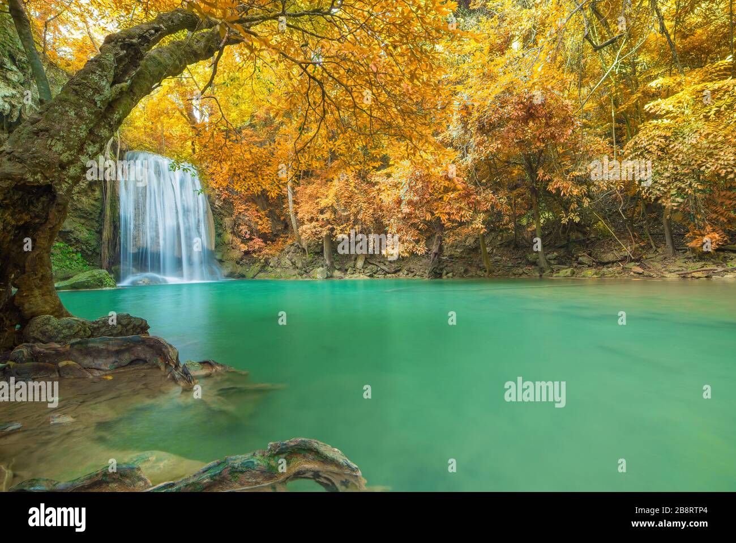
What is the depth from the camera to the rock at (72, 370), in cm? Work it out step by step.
Edge pixels: (58, 372), (91, 373)
True size across the view ≈ 32.9 cm
Size in pixels = √((91 - 58)² + (373 - 372)²) = 33 px
Focal length ≈ 320 px
Depth = focal length × true size / size in pixels = 320 × 32.9 / 33 = 319.0 cm
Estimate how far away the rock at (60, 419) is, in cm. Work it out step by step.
Edge pixels: (49, 419), (75, 418)
True size across the view ≈ 19.1 cm
Size in pixels = √((75 - 49)² + (419 - 418)²) = 26 px
Depth = focal length × true size / size in pixels = 320 × 19.1 / 26 = 235.1 cm
